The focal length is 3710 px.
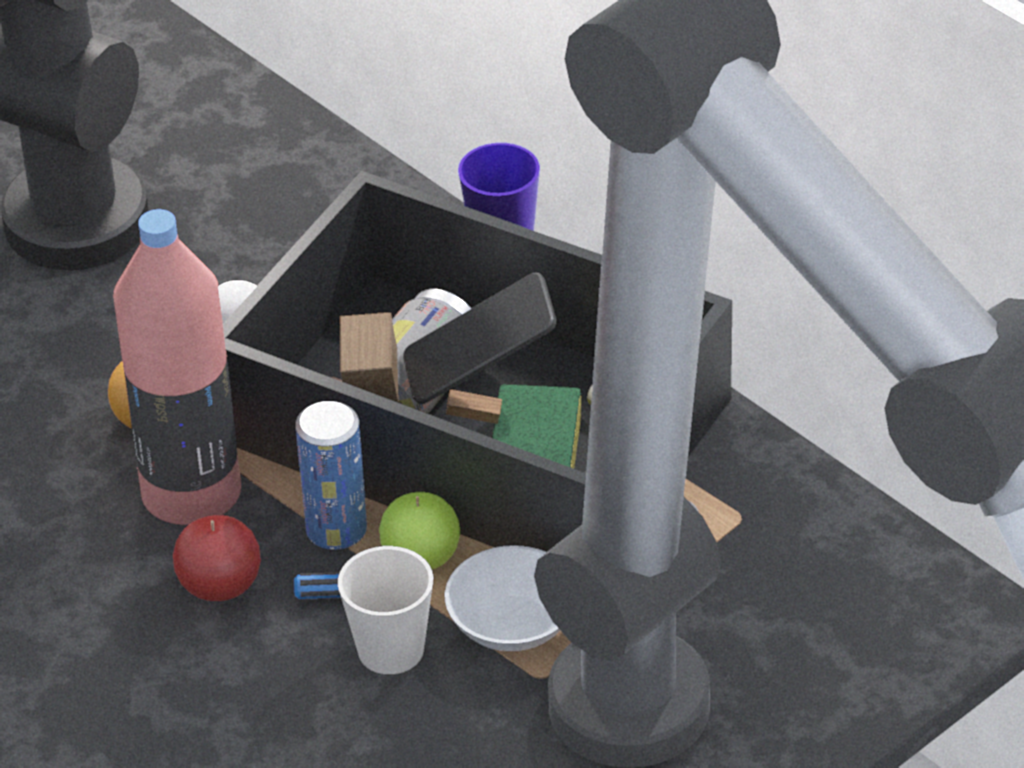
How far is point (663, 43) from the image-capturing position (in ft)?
8.17

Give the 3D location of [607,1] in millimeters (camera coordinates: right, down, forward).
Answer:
(95, -379, 3680)

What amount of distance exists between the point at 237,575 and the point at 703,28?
828 mm

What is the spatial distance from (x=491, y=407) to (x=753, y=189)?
76.9 centimetres

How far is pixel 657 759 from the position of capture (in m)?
3.02

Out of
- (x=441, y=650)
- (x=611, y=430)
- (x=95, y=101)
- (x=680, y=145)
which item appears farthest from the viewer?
(x=95, y=101)

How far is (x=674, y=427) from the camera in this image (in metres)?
2.79

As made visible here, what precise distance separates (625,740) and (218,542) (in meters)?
0.40

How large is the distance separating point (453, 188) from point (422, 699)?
43.89 inches

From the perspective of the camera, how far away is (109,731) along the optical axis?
3.07m

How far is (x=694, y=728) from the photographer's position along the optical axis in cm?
302.2

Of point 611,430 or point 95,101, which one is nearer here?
point 611,430

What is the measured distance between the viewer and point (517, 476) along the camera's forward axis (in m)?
3.13

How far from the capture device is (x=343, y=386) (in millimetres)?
3183

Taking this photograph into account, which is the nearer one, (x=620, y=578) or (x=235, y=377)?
(x=620, y=578)

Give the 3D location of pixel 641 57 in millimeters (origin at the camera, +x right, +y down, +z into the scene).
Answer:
(87, -218, 2485)

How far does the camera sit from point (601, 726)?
118.44 inches
